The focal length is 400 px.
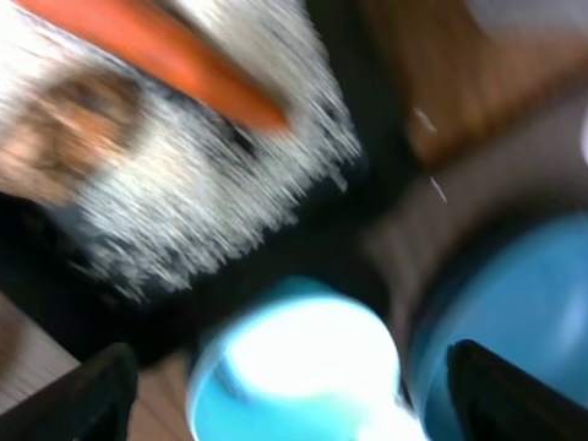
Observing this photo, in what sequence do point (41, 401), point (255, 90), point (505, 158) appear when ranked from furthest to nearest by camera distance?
point (505, 158) > point (255, 90) > point (41, 401)

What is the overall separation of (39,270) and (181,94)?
0.110m

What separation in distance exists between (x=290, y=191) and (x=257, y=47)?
7.7cm

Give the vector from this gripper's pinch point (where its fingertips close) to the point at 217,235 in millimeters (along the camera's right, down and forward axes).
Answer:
(-41, -25, 126)

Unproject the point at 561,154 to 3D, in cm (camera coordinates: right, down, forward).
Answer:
(19.1, -4.7, 28.2)

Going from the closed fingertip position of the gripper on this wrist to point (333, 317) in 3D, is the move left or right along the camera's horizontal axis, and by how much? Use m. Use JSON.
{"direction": "right", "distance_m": 0.028}

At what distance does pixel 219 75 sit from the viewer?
0.570 feet

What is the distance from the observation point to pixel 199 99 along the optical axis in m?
0.179

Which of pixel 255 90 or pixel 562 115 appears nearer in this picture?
pixel 255 90

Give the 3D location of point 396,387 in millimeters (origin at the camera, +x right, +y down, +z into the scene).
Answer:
(80, 131, 310)

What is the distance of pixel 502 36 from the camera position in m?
0.235

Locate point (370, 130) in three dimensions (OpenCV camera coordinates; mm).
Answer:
(43, -51, 226)

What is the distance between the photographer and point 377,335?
277mm

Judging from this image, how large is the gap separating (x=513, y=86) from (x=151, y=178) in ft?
0.744

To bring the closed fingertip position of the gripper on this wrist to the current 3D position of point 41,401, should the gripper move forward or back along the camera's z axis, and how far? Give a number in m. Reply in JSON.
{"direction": "back", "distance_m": 0.030}

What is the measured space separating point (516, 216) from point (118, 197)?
0.267m

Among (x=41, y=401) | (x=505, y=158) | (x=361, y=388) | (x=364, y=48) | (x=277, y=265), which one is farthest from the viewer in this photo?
(x=361, y=388)

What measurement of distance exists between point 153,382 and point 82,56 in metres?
0.184

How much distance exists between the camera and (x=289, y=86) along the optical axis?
204 millimetres

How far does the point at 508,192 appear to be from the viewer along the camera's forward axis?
0.279 metres

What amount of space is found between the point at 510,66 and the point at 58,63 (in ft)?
0.818

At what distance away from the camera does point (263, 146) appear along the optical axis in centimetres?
21.1

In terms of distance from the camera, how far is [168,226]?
21.0 cm

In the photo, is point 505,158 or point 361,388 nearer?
point 505,158

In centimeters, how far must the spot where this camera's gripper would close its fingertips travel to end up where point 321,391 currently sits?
21.1

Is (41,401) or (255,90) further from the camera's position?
(255,90)

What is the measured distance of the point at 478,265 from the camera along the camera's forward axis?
0.967 ft
